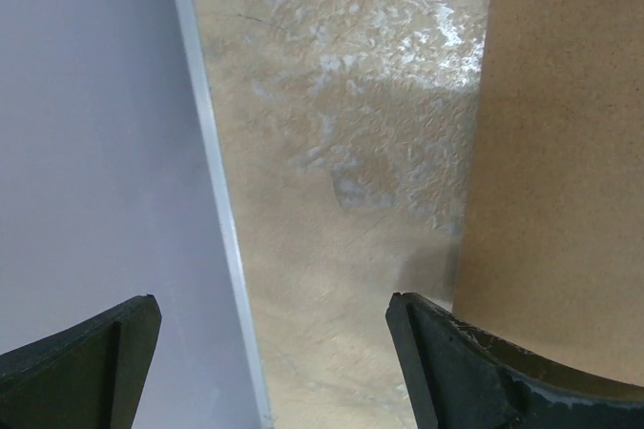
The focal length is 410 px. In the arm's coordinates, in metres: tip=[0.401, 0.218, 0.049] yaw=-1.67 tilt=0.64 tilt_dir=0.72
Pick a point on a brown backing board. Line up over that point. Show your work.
Brown backing board: at (576, 271)
Where the gripper would land: (313, 266)
Gap right in the image ≈ 0.090 m
Gap up in the image ≈ 0.021 m
Image right, in the arm's axes = (cos(yaw), sin(yaw)) = (cos(-1.67), sin(-1.67)) = (-0.099, -0.995)
Image up, in the arm's axes = (-sin(yaw), cos(yaw)) = (0.995, -0.099)
Move = gap right × image right + gap up × image up = 0.090 × (-0.099, -0.995) + 0.021 × (0.995, -0.099) = (0.012, -0.092) m
Target = tip + move = (0.401, 0.218) + (0.012, -0.092) = (0.413, 0.126) m
Length of the move = √(0.012² + (-0.092)²) = 0.093 m
Already lined up (within 0.02 m)? 0.093 ≥ 0.02, so no
